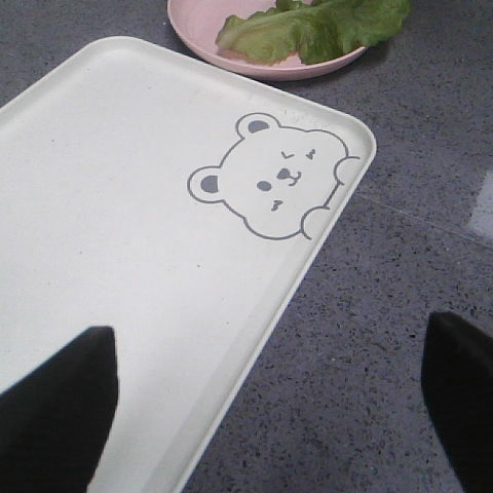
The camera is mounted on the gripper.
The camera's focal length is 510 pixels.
with the tray at pixel (154, 195) stationary, does the gripper need to move left to line up with it? Return a boolean.
True
Which lateral side of the fingertips, as seen in the photo, is the pink plate at pixel (195, 20) on?
left
With respect to the picture, does the pink plate at pixel (195, 20) head down or up to reach the tray at pixel (154, 195)?
down
